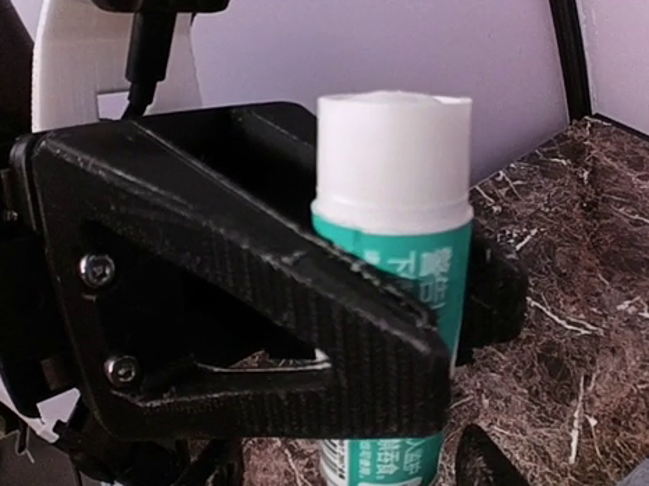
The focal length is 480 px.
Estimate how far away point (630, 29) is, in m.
0.536
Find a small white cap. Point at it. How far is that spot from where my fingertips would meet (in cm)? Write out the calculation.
Where the fingertips would meet: pixel (349, 447), depth ≈ 9.4 cm
Small white cap: pixel (393, 148), depth ≈ 5.9 cm
Ahead = object depth − fingertip depth = 5.9 − 9.4 = -3.5 cm
Right of the fingertips ≈ 0.5 cm
Down from the fingertips ≈ -5.9 cm
Distance = √(ahead² + right² + down²) = √((-3.5)² + 0.5² + (-5.9)²) = 6.9 cm
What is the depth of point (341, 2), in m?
0.512
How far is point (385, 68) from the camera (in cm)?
56.5
